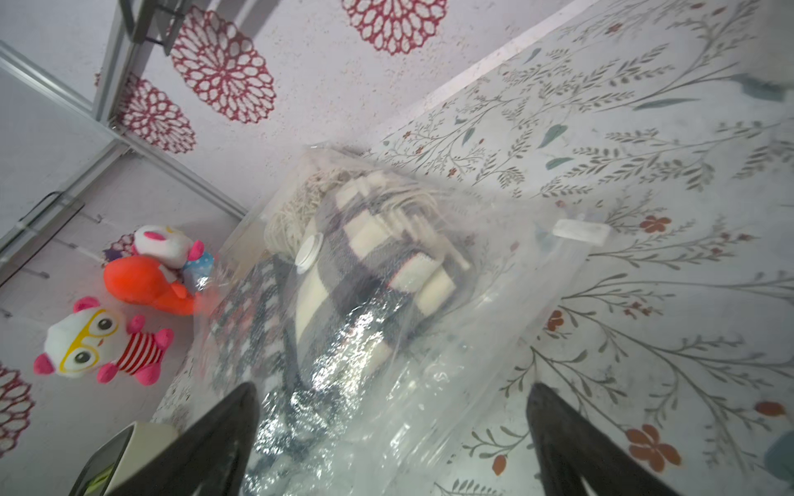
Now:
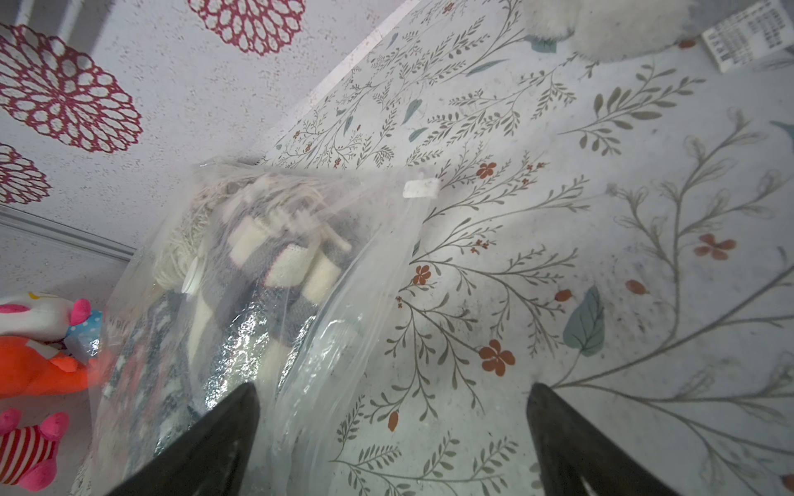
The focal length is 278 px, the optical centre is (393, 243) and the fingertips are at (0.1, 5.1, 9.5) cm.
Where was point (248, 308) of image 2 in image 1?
[369, 303]
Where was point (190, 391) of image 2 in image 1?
[296, 359]
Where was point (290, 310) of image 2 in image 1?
[402, 314]
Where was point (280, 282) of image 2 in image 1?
[407, 287]
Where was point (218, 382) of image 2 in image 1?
[328, 363]
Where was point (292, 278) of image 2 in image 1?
[416, 286]
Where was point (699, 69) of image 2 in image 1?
out of view
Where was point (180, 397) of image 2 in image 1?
[283, 360]
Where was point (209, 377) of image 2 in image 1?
[321, 355]
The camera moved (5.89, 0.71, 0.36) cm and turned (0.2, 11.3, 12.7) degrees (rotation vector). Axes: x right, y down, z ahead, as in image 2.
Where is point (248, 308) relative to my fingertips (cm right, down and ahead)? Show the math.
Match in image 1: (369, 303)
Lens distortion: small
With the camera's turn undone = (369, 303) rotated by (-0.2, -11.3, -12.7) degrees = (327, 316)
Parallax in x = 327 - 248 = 79 px
Pixels from centre = 327 - 393 = -66 px
Depth = (focal length * move right - pixels from centre * move ahead) / parallax = (278 * 5.89 - (-66) * 0.36) / 79 = (1637.42 - (-23.76)) / 79 = 1661.18 / 79 = 21.0 cm
Right of the camera ~ -10.9 cm
Down from the camera ~ 4.6 cm
From the fingertips = (right, down, depth) - fingertips = (-10.9, 4.6, 21.0) - (0.1, 5.1, 9.5) = (-11.0, -0.5, 11.5) cm
Is that point where the fingertips would close? no
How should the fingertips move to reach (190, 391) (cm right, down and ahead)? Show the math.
Match in image 1: (296, 359)
Lens distortion: small
With the camera's turn undone = (296, 359) rotated by (-0.2, -11.3, -12.7) degrees = (261, 397)
Parallax in x = 261 - 190 = 71 px
Pixels from centre = 261 - 393 = -132 px
Depth = (focal length * move right - pixels from centre * move ahead) / parallax = (278 * 5.89 - (-132) * 0.36) / 71 = (1637.42 - (-47.52)) / 71 = 1684.94 / 71 = 23.7 cm
Right of the camera ~ -17.3 cm
Down from the camera ~ 11.8 cm
From the fingertips = (right, down, depth) - fingertips = (-17.3, 11.8, 23.7) - (0.1, 5.1, 9.5) = (-17.4, 6.7, 14.2) cm
Is that point where the fingertips would close? no
